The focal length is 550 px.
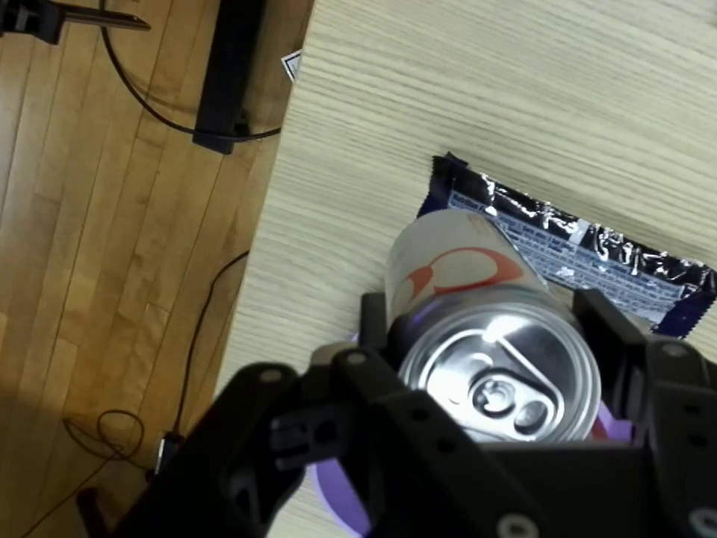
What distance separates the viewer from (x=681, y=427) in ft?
0.28

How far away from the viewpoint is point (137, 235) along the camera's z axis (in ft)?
3.85

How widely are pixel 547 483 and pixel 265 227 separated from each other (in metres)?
0.26

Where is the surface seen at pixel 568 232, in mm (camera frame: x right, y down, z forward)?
(109, -19, 279)

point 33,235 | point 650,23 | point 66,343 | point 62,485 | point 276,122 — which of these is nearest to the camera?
point 650,23

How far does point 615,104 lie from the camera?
273mm

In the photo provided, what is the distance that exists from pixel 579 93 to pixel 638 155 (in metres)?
0.04

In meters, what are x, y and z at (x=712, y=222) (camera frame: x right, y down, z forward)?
(0.189, -0.025, 0.283)

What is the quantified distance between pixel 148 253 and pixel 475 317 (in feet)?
3.77

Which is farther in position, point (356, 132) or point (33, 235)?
point (33, 235)

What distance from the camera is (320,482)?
1.130 ft

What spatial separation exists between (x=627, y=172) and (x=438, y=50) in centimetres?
11.8

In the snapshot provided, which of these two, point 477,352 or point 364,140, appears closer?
point 477,352

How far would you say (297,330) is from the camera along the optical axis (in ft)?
1.13

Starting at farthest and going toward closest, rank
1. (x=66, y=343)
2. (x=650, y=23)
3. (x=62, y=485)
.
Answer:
(x=62, y=485) → (x=66, y=343) → (x=650, y=23)

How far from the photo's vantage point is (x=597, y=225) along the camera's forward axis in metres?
0.28

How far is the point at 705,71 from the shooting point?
261 mm

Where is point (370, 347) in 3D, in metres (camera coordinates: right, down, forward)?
(0.003, 0.020, 0.139)

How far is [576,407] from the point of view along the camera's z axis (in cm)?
14.1

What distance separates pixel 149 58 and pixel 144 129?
134 mm

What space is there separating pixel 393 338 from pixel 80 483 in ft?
5.14

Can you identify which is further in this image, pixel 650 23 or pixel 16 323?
pixel 16 323

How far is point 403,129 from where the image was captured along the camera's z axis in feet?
0.96
